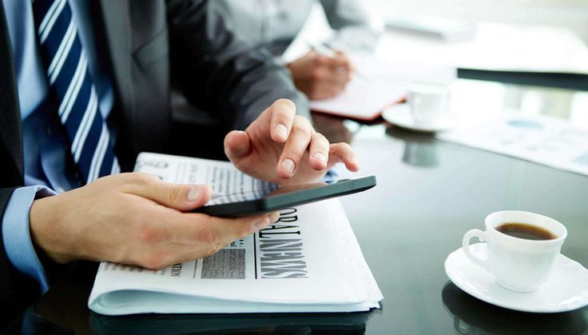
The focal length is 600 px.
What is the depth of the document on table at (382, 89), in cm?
134.0
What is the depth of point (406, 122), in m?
1.133
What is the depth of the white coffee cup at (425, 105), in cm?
112.7
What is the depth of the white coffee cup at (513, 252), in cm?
56.7
